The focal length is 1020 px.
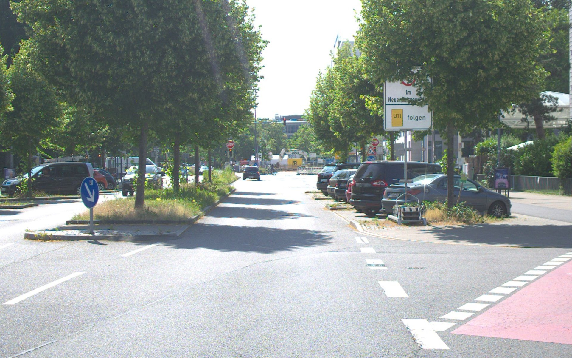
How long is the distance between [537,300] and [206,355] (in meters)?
4.73

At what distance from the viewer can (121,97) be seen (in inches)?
992

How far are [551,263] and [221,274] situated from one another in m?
5.34

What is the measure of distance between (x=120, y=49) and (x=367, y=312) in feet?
51.2

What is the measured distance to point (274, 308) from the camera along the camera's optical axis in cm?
1049

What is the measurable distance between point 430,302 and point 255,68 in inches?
647

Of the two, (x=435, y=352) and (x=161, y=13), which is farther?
(x=161, y=13)

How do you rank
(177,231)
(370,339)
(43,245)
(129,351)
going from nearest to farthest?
(129,351) < (370,339) < (43,245) < (177,231)

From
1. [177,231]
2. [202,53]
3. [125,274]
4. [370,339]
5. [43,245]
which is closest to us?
[370,339]

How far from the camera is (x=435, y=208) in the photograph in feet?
85.8

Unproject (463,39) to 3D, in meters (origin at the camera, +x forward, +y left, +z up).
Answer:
(24.35, -4.28, 3.22)

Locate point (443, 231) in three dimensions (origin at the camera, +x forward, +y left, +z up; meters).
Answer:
(23.50, -3.66, -1.28)

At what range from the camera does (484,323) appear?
9781 millimetres

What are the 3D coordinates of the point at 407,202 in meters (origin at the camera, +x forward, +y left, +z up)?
(28.16, -3.40, -0.73)

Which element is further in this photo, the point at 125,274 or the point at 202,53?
the point at 202,53

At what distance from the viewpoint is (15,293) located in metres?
11.5

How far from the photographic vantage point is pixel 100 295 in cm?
1137

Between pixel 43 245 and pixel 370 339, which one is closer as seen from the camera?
pixel 370 339

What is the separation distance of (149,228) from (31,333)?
548 inches

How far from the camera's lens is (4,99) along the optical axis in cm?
3688

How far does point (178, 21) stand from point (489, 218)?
30.0 feet

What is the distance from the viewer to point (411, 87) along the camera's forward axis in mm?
25754

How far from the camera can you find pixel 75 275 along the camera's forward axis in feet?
43.6
